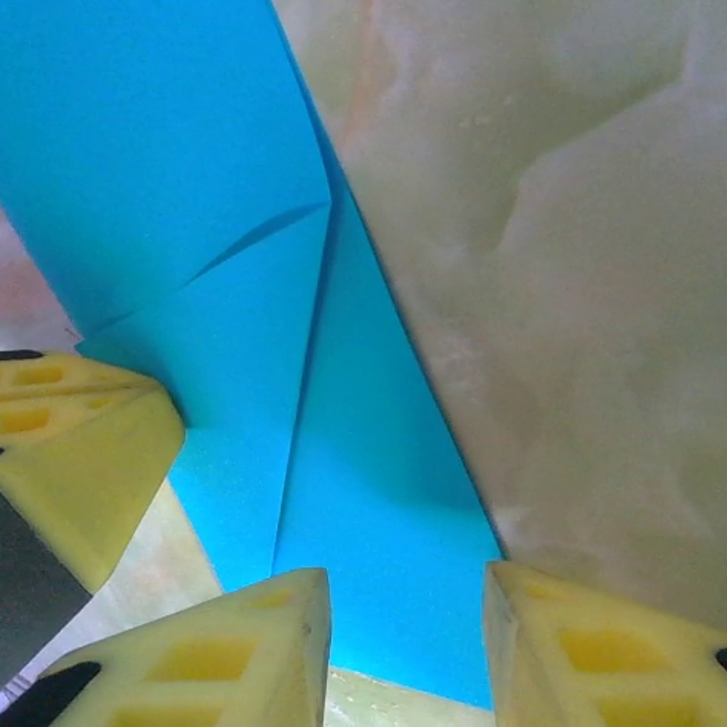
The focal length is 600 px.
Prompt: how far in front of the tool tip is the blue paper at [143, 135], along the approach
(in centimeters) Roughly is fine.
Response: About 4 cm along the axis.

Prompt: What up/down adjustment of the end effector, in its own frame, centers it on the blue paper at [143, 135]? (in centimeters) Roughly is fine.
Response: It's 6 cm up in the gripper's frame.

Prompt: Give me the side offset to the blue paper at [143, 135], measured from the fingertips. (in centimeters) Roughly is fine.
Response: From here, 5 cm left.

